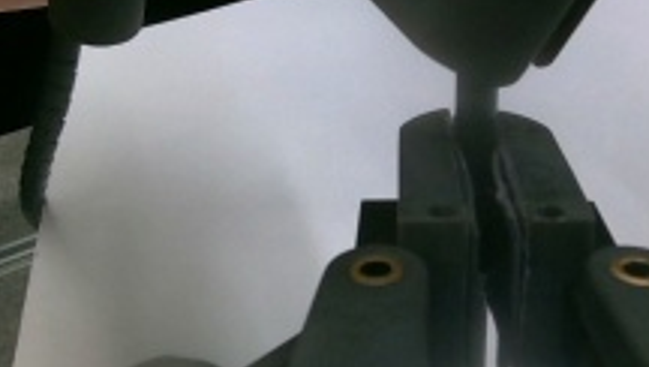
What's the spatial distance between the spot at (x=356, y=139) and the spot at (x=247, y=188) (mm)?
56 mm
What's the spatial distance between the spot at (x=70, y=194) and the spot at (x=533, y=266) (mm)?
301 mm
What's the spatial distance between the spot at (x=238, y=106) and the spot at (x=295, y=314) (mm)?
147 mm
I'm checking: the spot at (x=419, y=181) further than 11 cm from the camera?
nope
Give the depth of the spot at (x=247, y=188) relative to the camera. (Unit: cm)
31.0 cm
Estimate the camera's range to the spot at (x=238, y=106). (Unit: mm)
361 mm
